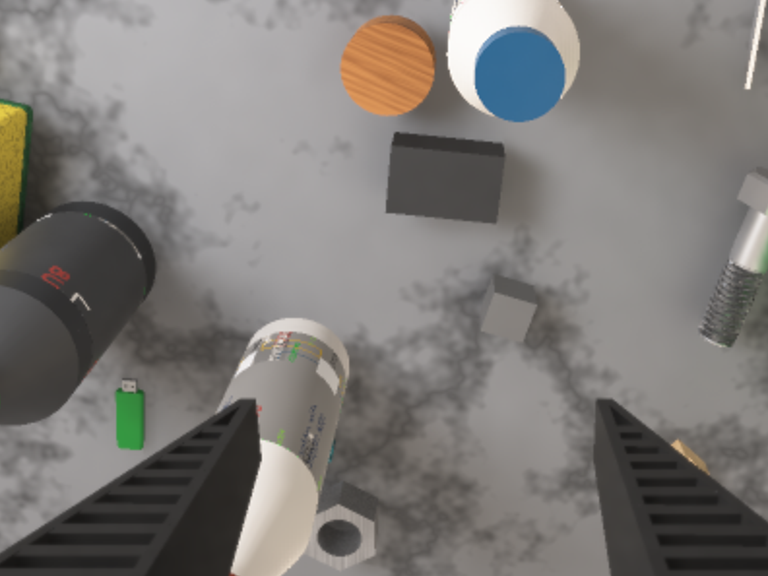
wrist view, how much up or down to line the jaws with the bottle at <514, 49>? Around 0.044 m up, I think.
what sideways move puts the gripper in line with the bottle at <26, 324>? Maybe 0.168 m to the left.
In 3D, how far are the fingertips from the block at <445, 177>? It measures 0.257 m.
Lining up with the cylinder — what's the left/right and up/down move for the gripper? Move 0.030 m to the left and 0.017 m up to align with the cylinder.
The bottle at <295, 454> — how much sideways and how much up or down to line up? That's 0.065 m to the left and 0.130 m down.
